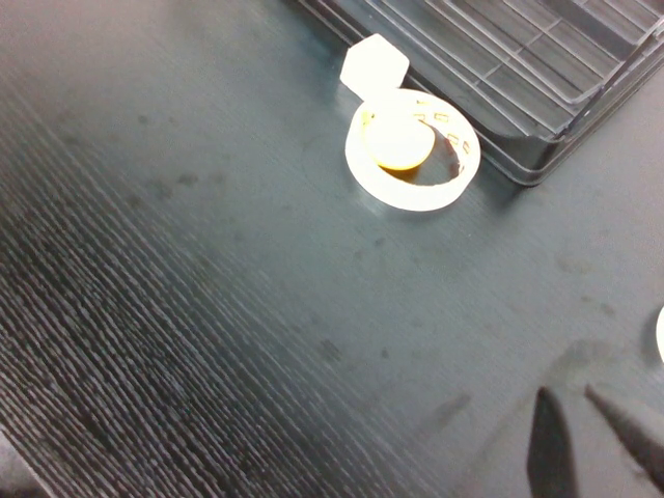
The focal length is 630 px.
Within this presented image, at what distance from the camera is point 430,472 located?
1.129ft

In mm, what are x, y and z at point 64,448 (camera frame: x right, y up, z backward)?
(-129, -91, -310)

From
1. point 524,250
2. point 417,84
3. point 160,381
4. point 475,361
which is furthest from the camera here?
point 417,84

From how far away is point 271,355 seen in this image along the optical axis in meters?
0.356

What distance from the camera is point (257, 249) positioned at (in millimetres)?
388

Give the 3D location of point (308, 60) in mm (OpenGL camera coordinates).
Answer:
(-16, 153, -478)

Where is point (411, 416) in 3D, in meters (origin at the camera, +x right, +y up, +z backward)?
(0.046, -0.087, -0.357)

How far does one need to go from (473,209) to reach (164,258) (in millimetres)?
213

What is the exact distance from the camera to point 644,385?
15.80 inches

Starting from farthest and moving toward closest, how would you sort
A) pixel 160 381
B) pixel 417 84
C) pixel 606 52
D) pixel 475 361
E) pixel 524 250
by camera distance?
1. pixel 606 52
2. pixel 417 84
3. pixel 524 250
4. pixel 475 361
5. pixel 160 381

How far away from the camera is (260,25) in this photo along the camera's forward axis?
484 millimetres

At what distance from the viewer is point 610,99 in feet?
1.618

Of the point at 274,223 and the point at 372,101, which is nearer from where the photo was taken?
the point at 274,223

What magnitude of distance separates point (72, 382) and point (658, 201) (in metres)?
0.431

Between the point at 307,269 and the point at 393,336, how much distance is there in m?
0.067

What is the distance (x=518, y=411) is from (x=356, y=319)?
0.109m

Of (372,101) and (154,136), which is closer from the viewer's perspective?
(154,136)

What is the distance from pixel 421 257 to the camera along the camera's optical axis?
0.412m

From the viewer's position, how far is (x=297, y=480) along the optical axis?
32.7 centimetres

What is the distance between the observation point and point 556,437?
4.04 inches

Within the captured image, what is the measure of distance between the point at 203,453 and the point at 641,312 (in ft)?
0.991

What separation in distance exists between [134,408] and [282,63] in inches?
10.77

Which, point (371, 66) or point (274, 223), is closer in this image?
point (274, 223)
